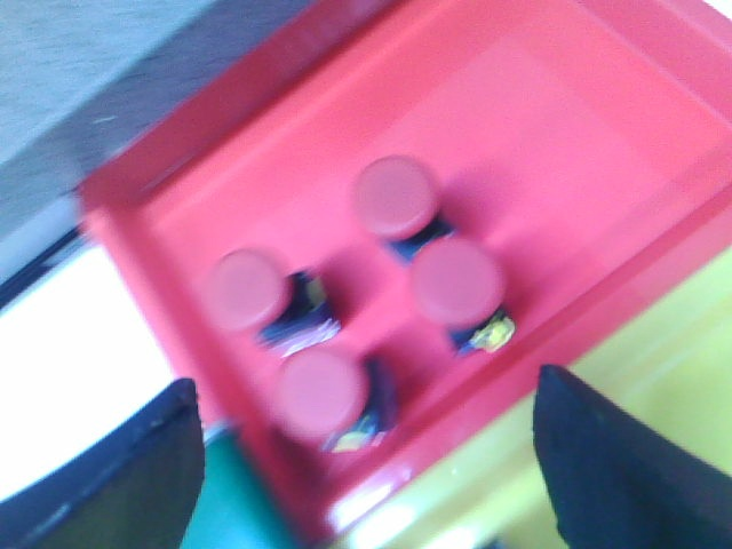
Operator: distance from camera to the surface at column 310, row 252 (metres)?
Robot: roughly 0.324 metres
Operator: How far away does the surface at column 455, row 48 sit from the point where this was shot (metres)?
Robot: roughly 0.341 metres
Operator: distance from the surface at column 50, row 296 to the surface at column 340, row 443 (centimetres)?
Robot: roughly 22.2 centimetres
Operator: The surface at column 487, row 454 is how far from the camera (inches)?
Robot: roughly 9.7 inches
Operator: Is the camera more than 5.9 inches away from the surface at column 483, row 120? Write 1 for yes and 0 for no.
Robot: 1
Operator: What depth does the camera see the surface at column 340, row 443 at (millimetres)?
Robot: roughly 253 millimetres
